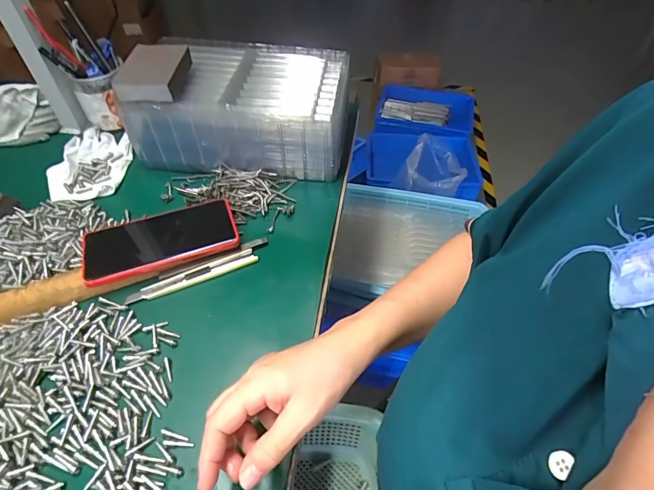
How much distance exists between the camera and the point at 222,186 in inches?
20.17

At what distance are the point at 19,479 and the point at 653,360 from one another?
41.6 cm

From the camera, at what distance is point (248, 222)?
491mm

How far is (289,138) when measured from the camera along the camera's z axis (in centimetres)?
48.8

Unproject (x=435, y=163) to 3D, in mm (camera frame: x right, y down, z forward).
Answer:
(342, -255, 1240)

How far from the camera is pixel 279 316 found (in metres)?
0.405

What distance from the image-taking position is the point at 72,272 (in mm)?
418

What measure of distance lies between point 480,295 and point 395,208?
66.6 cm

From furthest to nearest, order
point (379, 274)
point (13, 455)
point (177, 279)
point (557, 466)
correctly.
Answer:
point (379, 274), point (177, 279), point (13, 455), point (557, 466)

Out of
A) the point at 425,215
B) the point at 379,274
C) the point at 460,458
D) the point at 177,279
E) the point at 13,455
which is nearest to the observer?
the point at 460,458

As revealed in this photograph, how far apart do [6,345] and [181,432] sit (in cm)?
19.1

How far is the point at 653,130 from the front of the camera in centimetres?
19.3

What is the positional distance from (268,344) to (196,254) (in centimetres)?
12.9

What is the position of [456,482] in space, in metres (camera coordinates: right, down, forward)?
(0.061, 0.113, 0.188)

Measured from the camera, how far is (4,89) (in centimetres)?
63.3

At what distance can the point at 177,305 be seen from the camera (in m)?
0.409

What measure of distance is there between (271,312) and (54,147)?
444 millimetres

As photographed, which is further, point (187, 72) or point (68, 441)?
point (187, 72)

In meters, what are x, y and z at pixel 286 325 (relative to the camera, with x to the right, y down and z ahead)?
(-0.041, 0.082, 0.400)

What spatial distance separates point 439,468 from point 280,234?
1.086 ft

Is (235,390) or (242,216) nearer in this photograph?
(235,390)

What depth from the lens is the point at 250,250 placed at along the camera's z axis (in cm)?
45.4
